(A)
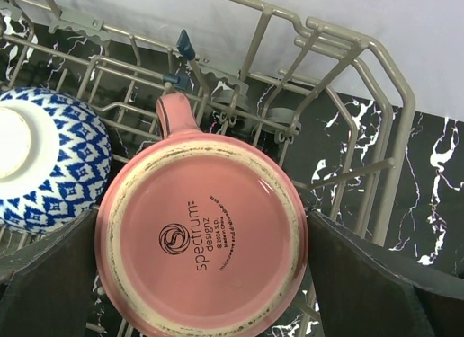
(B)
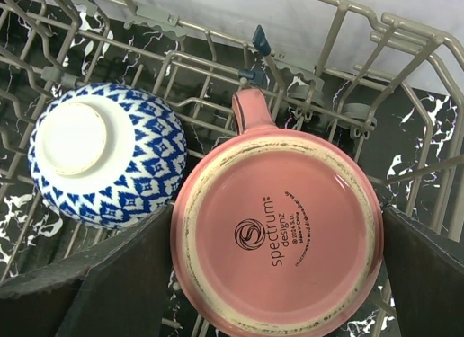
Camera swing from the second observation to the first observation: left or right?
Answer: right
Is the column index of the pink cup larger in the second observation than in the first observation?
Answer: yes
